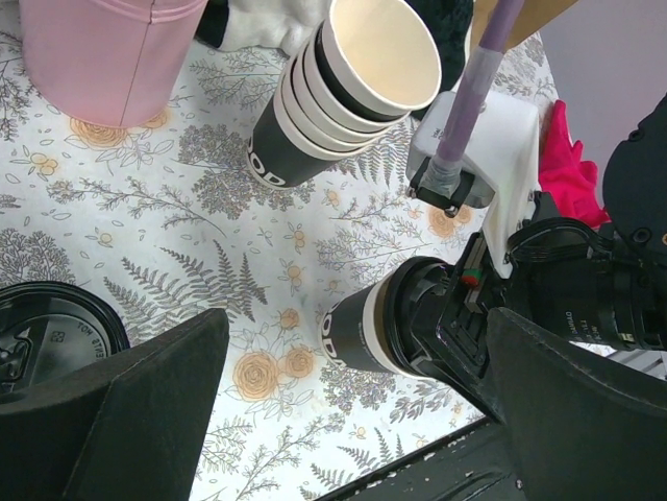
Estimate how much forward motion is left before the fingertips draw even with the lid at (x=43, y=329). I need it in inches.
It's 2.1 in.
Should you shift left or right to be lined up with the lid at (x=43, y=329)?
Should be left.
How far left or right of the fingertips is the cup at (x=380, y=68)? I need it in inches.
0.5 in to the right, more or less.
